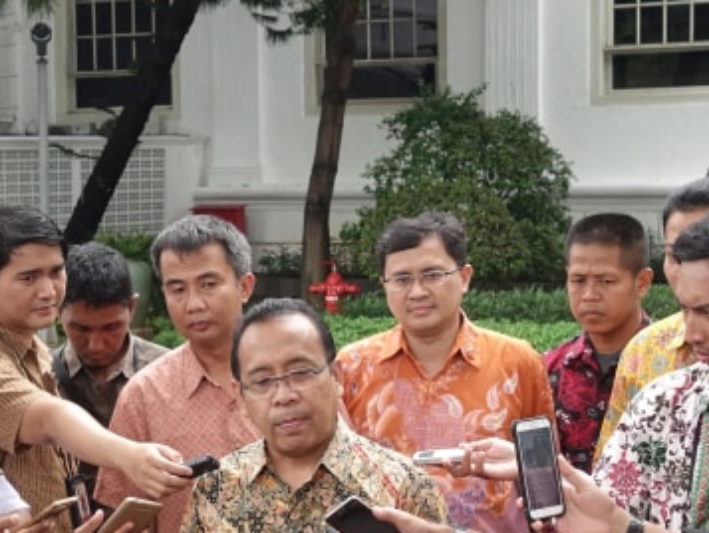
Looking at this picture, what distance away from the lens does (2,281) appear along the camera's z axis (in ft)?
13.7

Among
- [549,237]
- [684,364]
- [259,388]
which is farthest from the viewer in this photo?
[549,237]

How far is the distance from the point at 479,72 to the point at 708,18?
2.24 meters

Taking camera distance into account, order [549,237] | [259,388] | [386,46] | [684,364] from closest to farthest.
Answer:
[259,388]
[684,364]
[549,237]
[386,46]

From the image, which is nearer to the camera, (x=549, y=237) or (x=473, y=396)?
(x=473, y=396)

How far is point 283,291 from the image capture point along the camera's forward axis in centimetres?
1513

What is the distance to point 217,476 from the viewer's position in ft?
11.0

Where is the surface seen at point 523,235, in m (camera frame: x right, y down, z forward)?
(1.41, -0.26, 13.00)

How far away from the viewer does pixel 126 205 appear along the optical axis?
16365 millimetres

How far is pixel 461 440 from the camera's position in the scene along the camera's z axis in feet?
13.8

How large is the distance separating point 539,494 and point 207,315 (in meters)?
1.29

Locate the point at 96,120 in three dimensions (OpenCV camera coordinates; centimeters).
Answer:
(-292, -165, 1747)

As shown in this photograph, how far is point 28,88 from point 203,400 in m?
14.4

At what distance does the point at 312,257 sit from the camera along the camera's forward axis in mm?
13973

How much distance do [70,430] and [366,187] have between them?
1076 cm

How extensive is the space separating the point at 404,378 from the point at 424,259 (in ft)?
1.10

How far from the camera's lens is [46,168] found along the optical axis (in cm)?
1475

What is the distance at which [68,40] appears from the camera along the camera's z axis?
57.9 feet

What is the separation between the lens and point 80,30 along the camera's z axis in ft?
58.0

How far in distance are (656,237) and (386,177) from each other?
2461 mm

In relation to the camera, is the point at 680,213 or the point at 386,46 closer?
the point at 680,213

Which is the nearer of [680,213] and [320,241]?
[680,213]

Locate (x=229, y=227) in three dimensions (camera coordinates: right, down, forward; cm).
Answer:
(-34, -11, 426)
